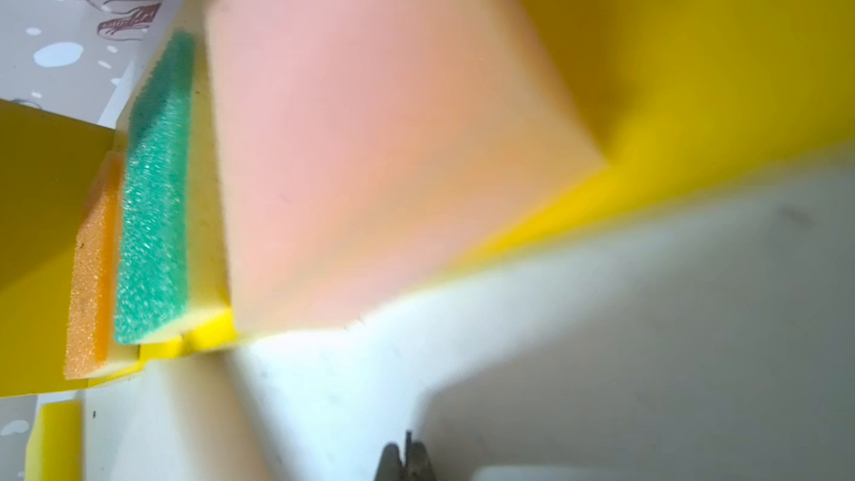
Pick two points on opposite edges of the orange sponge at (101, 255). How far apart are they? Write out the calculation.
Actual size ≈ 12.1 cm
Edge pixels: (101, 165), (101, 376)
Size in pixels = 376 − 165 = 211 px
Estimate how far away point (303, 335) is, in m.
0.139
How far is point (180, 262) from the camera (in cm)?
14.7
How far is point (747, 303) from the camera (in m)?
0.061
